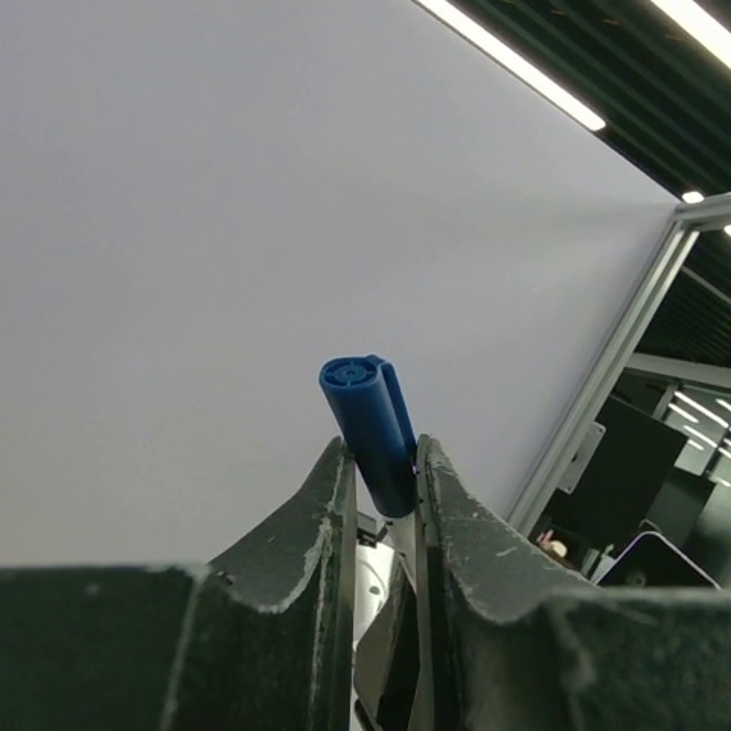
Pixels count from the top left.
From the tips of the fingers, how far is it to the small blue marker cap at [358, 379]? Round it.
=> approx 1 inch
